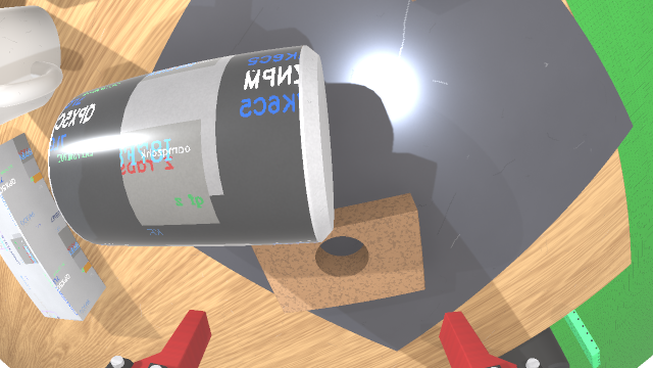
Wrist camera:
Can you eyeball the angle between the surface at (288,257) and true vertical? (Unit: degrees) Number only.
90
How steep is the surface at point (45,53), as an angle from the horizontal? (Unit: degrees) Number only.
90
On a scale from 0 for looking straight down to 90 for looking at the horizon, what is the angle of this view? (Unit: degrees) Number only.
27
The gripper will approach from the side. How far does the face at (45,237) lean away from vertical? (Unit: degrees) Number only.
0
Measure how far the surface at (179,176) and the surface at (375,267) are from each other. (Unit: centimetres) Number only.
11.9
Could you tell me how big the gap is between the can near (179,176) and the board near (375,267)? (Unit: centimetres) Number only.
1.8
